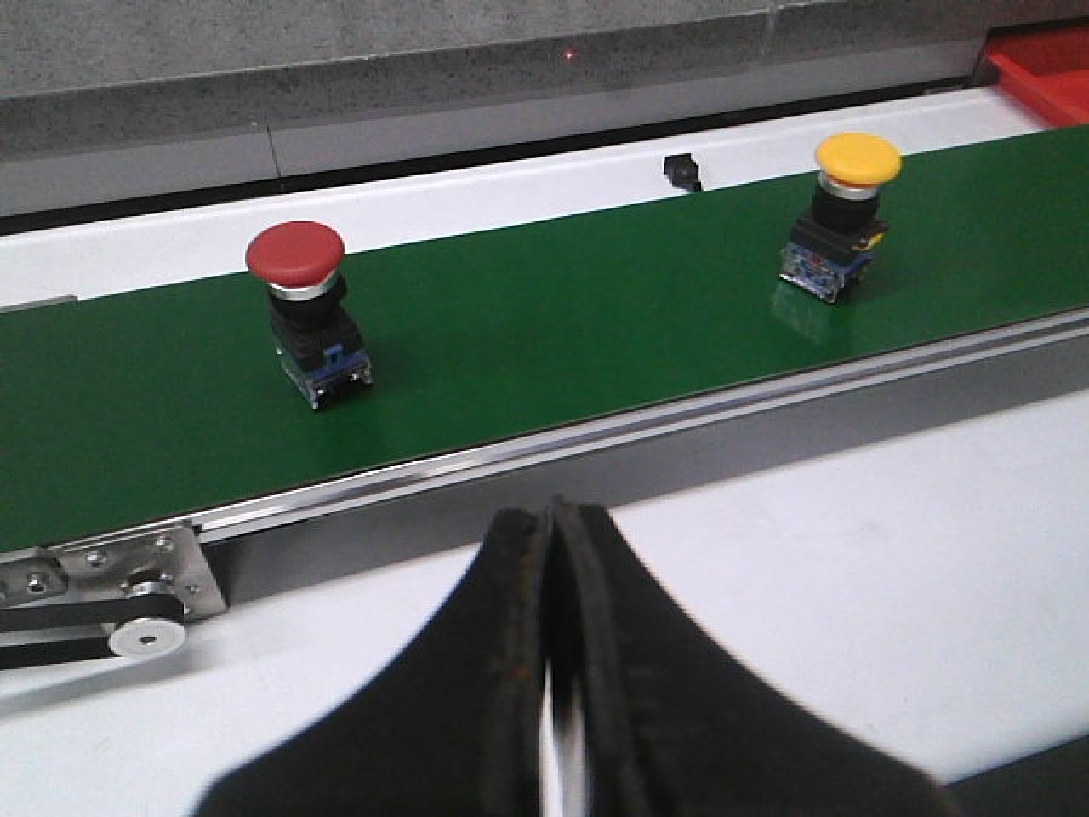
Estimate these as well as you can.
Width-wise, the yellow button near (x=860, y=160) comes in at 4cm.
